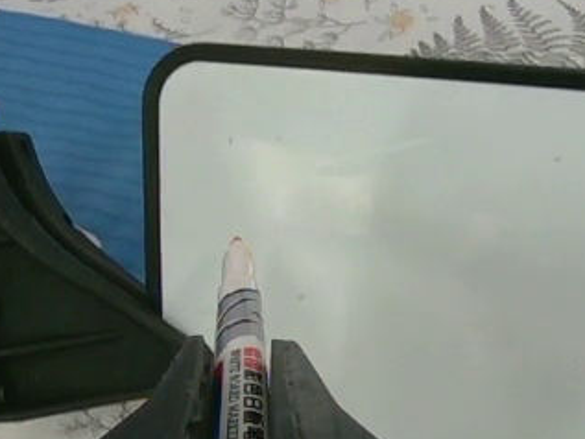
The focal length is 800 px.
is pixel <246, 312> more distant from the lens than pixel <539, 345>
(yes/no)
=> No.
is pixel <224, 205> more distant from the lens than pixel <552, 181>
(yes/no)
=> Yes.
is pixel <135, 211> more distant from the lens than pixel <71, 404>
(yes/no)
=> Yes.
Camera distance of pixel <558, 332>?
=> 23.4 centimeters.
